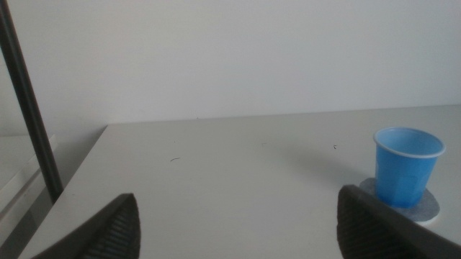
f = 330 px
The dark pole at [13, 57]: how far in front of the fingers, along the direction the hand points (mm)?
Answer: That'd be 280 mm.
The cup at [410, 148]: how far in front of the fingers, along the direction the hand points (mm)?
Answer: That'd be 250 mm.
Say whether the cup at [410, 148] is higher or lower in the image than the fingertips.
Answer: The cup at [410, 148] is higher in the image.
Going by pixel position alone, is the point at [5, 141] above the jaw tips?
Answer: Yes.
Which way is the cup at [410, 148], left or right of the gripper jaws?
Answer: It's right for the cup at [410, 148].
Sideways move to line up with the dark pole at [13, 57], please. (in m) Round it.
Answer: Estimate: 0.25 m left.
